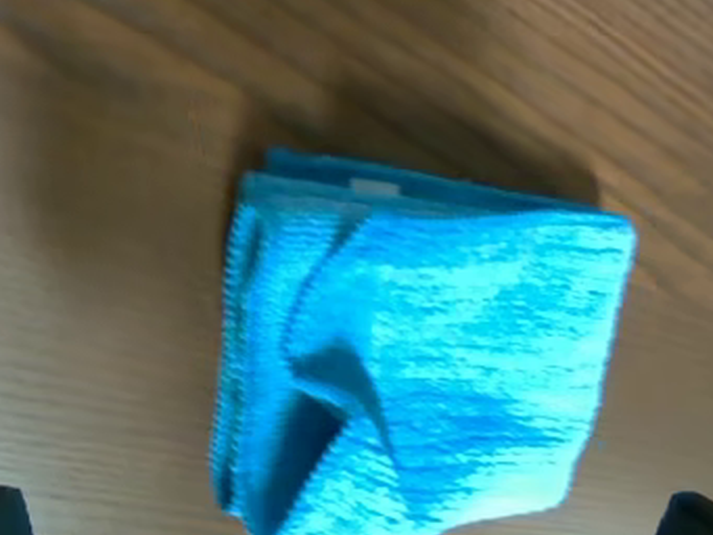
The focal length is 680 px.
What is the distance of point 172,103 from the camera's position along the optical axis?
0.654 feet

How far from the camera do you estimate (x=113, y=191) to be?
0.20 meters

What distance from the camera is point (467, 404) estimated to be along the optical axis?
0.751 ft

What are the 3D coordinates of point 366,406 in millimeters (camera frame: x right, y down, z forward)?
(3, 40, 196)

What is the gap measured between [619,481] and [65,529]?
0.25 m

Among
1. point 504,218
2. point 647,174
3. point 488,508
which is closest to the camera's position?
point 504,218

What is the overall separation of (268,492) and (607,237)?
14.0 centimetres

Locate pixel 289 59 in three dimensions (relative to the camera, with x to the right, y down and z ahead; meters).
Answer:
(-0.021, -0.065, 0.214)

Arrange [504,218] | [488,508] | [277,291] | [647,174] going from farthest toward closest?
1. [647,174]
2. [488,508]
3. [504,218]
4. [277,291]

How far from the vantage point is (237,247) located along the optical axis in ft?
0.62

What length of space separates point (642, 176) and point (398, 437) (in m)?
0.17

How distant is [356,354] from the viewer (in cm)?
20.4

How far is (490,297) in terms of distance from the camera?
218mm

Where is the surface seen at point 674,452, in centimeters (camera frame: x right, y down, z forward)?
(16.1, 9.4, 34.6)

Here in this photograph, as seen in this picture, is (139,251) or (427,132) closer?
(139,251)

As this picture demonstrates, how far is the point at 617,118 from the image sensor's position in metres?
0.29

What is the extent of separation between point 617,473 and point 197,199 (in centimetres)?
24.3

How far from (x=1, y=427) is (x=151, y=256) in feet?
0.21

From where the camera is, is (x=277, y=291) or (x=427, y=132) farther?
(x=427, y=132)

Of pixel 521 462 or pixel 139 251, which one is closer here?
pixel 139 251

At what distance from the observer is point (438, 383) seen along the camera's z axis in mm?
223

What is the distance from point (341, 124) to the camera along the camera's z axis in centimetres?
22.7

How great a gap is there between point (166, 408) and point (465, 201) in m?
0.12
